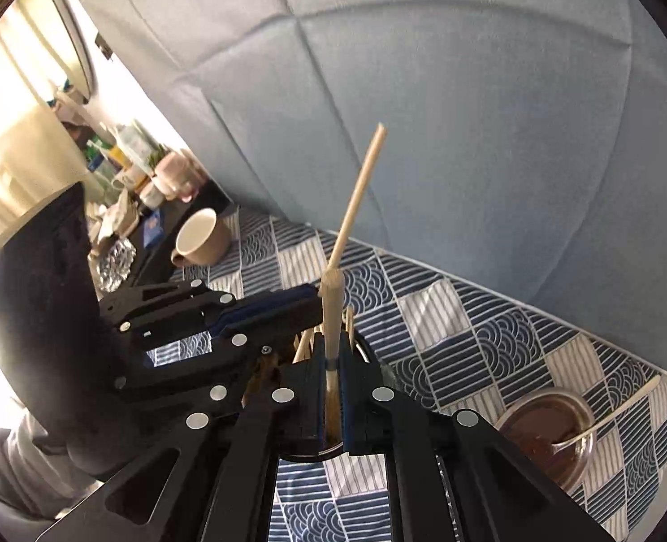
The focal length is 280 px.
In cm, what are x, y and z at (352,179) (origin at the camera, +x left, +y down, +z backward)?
(-2.0, -9.5, -27.4)

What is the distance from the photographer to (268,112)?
0.24m

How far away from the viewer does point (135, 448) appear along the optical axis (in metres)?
0.07

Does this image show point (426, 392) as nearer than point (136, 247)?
Yes

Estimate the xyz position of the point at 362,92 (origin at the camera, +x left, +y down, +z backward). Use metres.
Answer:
(-0.022, -0.128, -0.168)

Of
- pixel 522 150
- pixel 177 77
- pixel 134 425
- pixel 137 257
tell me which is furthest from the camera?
pixel 137 257

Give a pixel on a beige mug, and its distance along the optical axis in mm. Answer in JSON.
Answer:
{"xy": [203, 243], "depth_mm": 426}

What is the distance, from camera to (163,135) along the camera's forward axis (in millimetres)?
441

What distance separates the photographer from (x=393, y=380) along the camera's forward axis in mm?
296

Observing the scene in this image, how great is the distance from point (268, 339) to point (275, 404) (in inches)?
1.96

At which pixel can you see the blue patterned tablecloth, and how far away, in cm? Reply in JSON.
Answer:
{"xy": [461, 329], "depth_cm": 30.0}

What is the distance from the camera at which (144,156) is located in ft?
1.61

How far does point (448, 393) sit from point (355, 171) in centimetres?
25.9

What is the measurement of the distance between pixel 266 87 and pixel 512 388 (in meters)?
0.40

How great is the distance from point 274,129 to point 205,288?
199mm

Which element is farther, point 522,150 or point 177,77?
point 177,77

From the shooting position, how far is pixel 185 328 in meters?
0.13

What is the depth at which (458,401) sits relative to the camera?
0.26 metres

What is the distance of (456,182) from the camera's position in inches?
7.77
